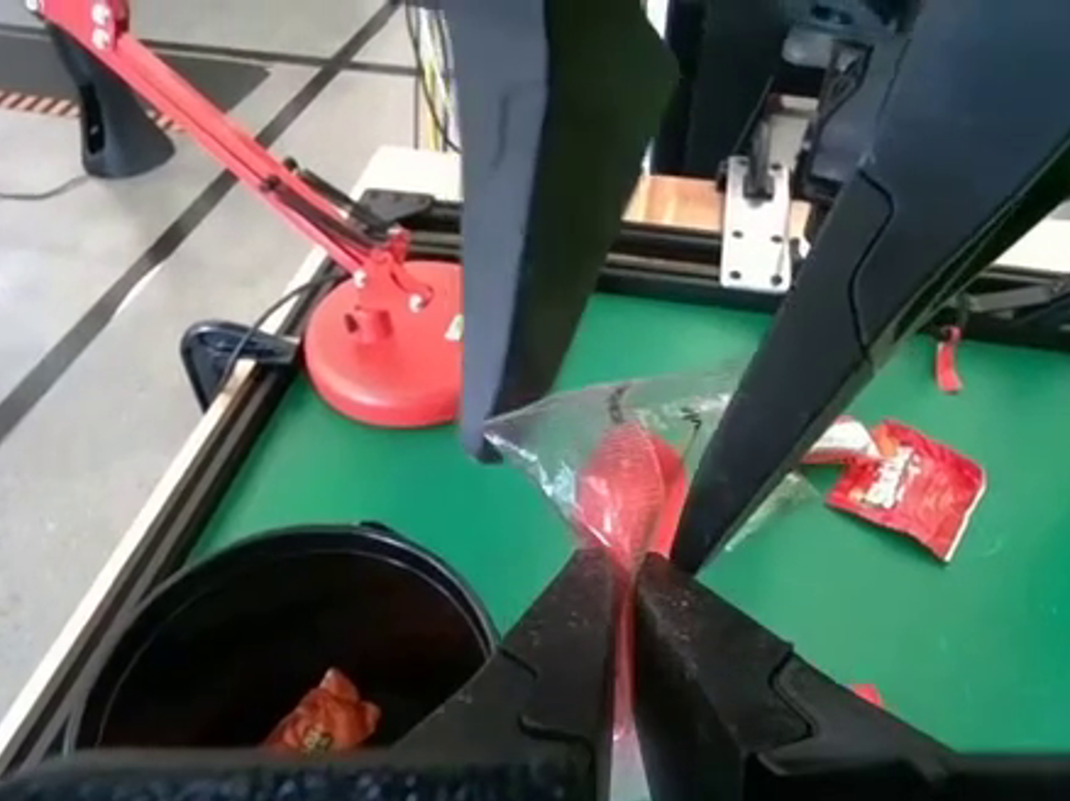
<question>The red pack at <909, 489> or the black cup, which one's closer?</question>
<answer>the black cup</answer>
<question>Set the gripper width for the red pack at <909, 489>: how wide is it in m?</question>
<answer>It's about 0.069m across.</answer>
